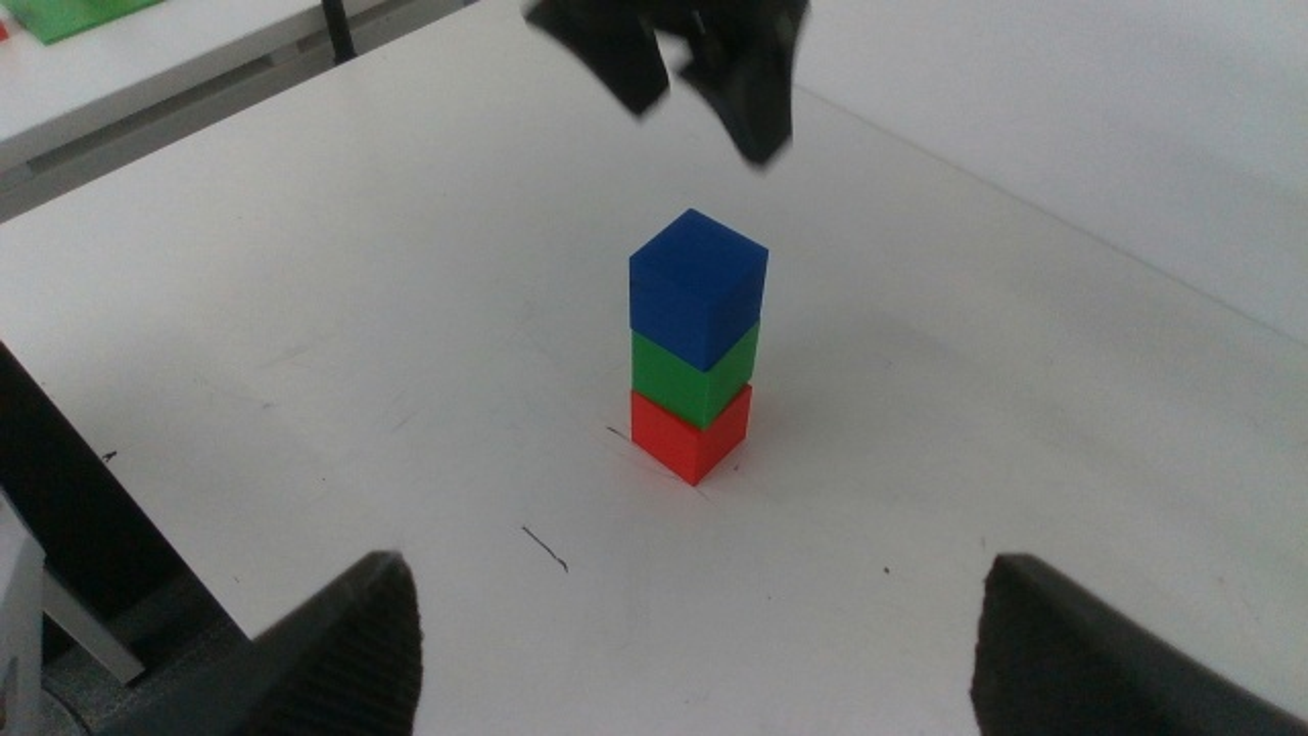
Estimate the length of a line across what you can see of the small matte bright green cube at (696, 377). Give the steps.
Physical size ≈ 6.5 cm
Edge pixels: (634, 382), (750, 374)
Size in the image = √((750 - 634)² + (382 - 374)²) = 116 px
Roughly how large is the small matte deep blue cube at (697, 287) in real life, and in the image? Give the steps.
Physical size ≈ 7.1 cm
Edge pixels: (639, 252), (754, 322)
Size in the image = √((754 - 639)² + (322 - 252)²) = 135 px
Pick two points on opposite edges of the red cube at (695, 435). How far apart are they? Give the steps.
Physical size ≈ 6.7 cm
Edge pixels: (632, 439), (744, 433)
Size in the image = √((744 - 632)² + (439 - 433)²) = 112 px
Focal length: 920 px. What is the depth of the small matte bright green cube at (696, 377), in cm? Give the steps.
Depth = focal length × physical size / size in the image = 920 × 6.5 / 116 = 51.6 cm
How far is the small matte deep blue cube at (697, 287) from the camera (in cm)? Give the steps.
Depth = focal length × physical size / size in the image = 920 × 7.1 / 135 = 48.4 cm
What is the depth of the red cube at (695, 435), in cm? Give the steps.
Depth = focal length × physical size / size in the image = 920 × 6.7 / 112 = 55.0 cm
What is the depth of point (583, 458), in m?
0.555
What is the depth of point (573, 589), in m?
0.499
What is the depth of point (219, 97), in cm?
85.4
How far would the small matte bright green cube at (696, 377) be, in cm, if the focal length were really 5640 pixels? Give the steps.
Depth = focal length × physical size / size in the image = 5640 × 6.5 / 116 = 316.0 cm
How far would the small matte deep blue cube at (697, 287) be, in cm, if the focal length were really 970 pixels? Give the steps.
Depth = focal length × physical size / size in the image = 970 × 7.1 / 135 = 51.0 cm
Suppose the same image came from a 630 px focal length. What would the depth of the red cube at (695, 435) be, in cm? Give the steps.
Depth = focal length × physical size / size in the image = 630 × 6.7 / 112 = 37.7 cm
